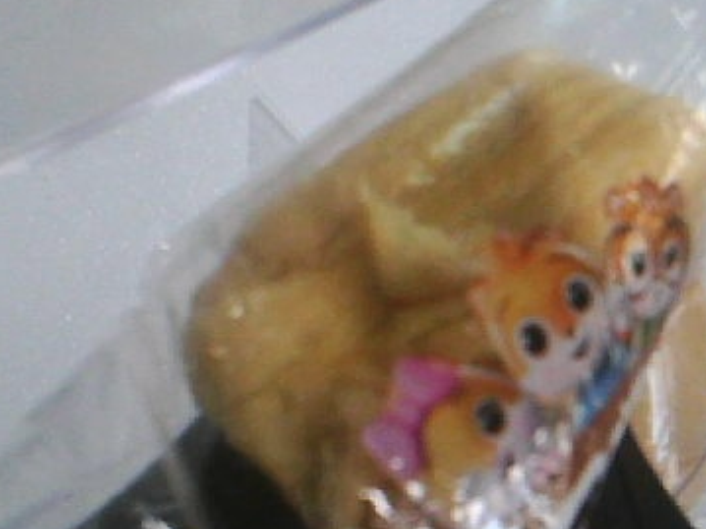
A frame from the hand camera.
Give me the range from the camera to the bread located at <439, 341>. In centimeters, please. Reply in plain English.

8.8 centimeters or so.

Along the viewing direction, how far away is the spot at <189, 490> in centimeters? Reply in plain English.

I'd estimate 8.9 centimeters.

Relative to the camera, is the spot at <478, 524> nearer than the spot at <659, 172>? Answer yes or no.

Yes.

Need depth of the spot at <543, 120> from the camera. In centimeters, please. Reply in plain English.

The spot at <543, 120> sits about 11.3 centimeters away.

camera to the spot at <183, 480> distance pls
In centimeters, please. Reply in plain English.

9.0 centimeters.

